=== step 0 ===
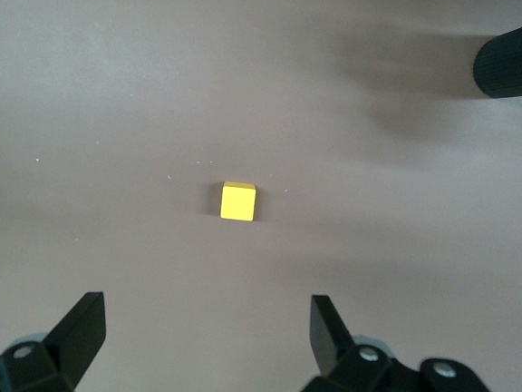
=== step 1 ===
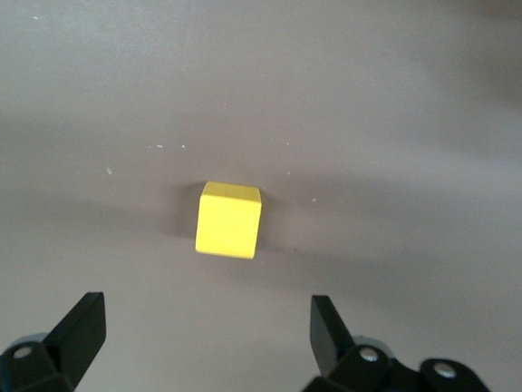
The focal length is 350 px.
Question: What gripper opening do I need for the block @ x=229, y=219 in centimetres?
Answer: The block @ x=229, y=219 is roughly 5.1 centimetres across.

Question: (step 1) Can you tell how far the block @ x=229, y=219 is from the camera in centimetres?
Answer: The distance between the camera and the block @ x=229, y=219 comes out to 28.8 centimetres.

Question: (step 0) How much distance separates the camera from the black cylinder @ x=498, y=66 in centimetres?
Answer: The camera is separated from the black cylinder @ x=498, y=66 by 48.0 centimetres.

